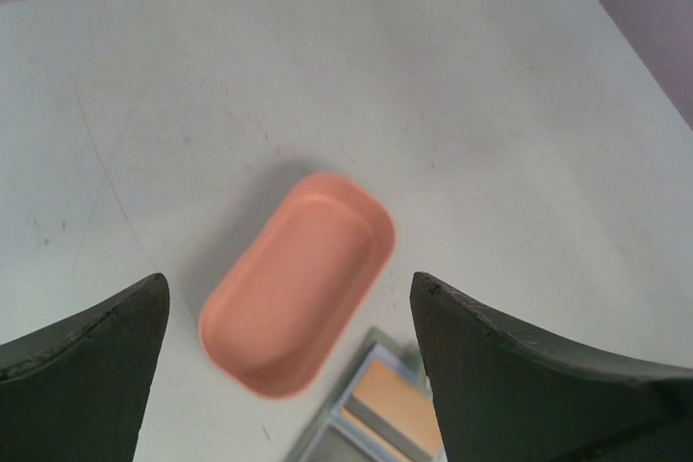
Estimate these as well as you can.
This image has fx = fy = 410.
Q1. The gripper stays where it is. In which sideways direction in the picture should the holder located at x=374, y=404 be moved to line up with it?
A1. left

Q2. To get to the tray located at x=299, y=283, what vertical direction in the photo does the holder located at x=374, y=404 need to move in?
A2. up

